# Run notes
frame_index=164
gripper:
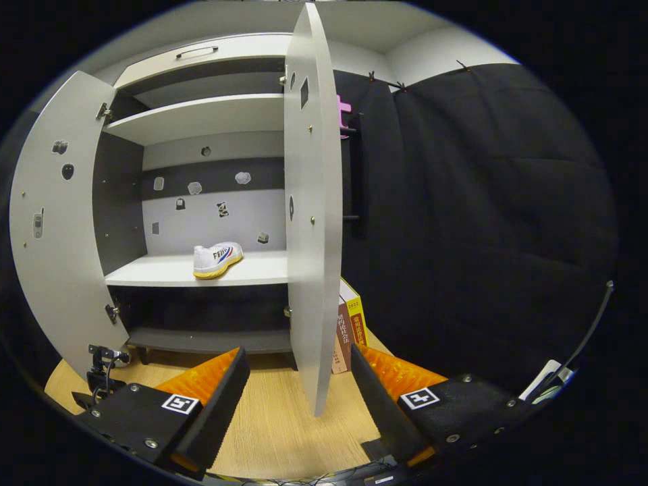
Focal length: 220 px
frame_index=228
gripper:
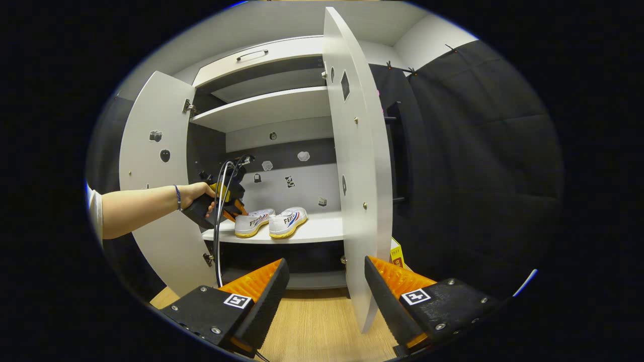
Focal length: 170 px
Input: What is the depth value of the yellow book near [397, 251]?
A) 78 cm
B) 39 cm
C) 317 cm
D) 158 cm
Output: B
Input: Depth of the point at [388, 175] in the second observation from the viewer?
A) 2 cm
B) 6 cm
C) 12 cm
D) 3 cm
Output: C
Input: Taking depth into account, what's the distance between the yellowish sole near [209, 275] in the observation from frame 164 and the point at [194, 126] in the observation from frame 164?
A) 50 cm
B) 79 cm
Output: A
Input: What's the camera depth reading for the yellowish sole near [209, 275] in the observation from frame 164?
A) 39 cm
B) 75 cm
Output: A
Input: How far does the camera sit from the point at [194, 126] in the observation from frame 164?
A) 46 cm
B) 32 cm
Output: A
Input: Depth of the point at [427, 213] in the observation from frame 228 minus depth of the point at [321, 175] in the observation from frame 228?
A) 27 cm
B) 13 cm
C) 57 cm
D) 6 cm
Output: B
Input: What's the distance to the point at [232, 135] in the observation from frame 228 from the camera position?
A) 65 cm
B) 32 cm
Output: A
